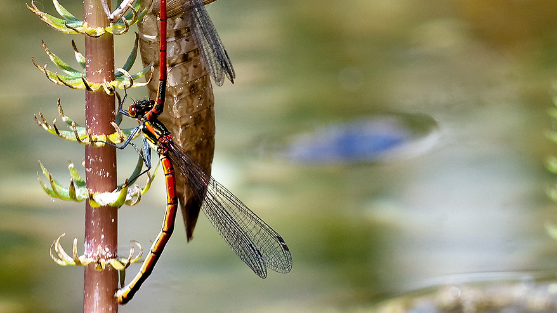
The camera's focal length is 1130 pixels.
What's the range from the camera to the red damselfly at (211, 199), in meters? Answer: 0.116 meters
